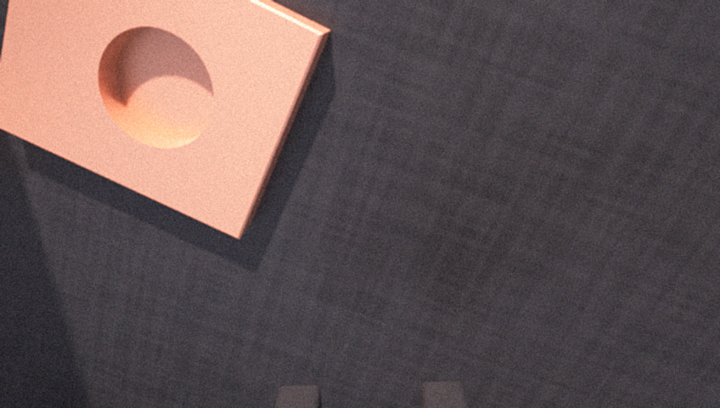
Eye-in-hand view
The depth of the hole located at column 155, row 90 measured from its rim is 0.3 inches.
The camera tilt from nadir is 24°.
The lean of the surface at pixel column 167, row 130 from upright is 90°.
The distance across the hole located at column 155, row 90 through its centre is 1.0 inches.
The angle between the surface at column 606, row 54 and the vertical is 90°.
